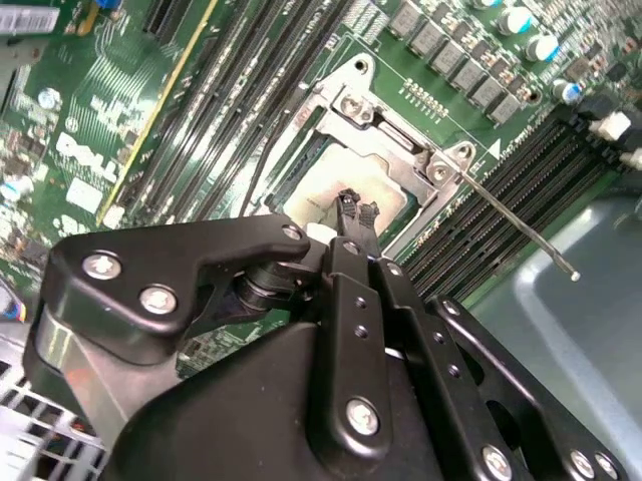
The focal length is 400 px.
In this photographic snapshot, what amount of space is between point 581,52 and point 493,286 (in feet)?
0.352

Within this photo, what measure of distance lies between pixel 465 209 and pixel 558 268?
0.052 meters

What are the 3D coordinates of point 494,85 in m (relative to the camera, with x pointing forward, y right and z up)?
(0.147, 0.065, 0.057)

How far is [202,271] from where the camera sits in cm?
8.7

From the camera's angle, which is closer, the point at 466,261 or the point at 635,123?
the point at 635,123

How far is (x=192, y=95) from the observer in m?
0.151

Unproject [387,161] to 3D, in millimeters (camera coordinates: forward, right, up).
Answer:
(161, 28, 31)

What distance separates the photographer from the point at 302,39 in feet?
0.477

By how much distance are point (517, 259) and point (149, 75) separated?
181 mm

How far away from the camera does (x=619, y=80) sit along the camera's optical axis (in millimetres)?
152

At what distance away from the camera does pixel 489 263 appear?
19.1cm

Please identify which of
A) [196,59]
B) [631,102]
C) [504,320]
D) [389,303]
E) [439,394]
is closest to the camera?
[439,394]

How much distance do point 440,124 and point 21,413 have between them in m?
0.269

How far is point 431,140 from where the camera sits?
164mm

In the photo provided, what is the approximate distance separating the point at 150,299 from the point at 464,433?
6.0cm

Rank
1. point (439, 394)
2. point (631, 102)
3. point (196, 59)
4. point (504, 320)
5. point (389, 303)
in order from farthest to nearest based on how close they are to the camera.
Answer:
point (504, 320)
point (631, 102)
point (196, 59)
point (389, 303)
point (439, 394)

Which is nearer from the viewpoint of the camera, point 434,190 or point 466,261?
point 434,190

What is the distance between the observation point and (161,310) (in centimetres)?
6.9

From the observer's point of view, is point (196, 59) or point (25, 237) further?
point (25, 237)

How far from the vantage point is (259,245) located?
0.104 metres

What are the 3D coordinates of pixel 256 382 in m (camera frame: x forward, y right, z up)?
(0.069, -0.011, -0.025)

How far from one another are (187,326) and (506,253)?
16.2cm

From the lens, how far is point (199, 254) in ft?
0.288
